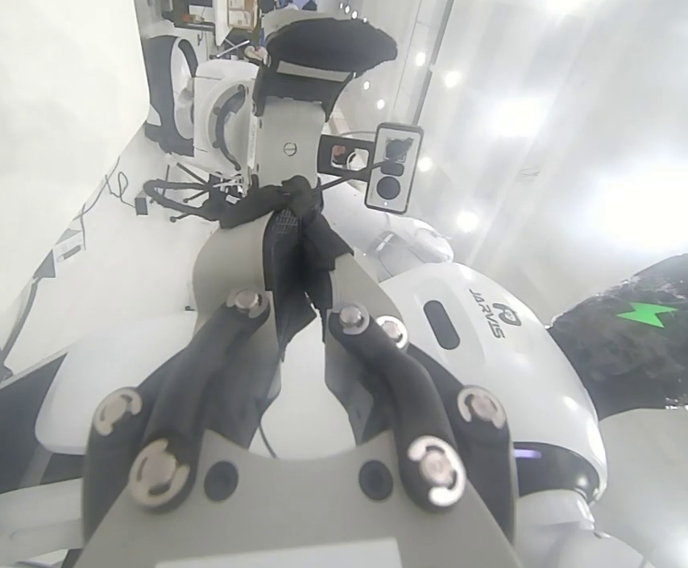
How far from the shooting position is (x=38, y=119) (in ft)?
1.147

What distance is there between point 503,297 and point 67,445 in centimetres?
52.2

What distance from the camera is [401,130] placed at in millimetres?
250

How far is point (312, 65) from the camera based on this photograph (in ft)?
0.496

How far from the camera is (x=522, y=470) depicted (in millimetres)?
410

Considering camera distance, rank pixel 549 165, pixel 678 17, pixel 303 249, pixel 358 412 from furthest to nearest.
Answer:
1. pixel 549 165
2. pixel 678 17
3. pixel 303 249
4. pixel 358 412

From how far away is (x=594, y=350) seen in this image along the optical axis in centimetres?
53.6

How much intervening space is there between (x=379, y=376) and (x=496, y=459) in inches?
0.97

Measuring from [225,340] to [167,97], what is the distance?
8.287 ft

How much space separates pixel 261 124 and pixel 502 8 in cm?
619.9

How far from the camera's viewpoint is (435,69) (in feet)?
18.732

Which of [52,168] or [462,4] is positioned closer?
[52,168]

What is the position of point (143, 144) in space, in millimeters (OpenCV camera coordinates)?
(-1428, -994, 2278)

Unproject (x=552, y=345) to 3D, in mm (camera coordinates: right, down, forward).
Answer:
(245, 65, 480)

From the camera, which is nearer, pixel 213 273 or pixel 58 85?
pixel 213 273

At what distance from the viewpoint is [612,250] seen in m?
4.184

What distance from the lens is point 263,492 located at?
65 mm

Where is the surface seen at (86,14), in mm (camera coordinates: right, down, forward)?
(-362, -378, 412)

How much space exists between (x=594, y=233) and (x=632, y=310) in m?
4.503

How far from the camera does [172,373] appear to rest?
77 millimetres

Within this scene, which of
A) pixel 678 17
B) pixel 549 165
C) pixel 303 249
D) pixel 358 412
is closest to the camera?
pixel 358 412

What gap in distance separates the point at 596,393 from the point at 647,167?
14.532 ft

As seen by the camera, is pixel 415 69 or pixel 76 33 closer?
pixel 76 33
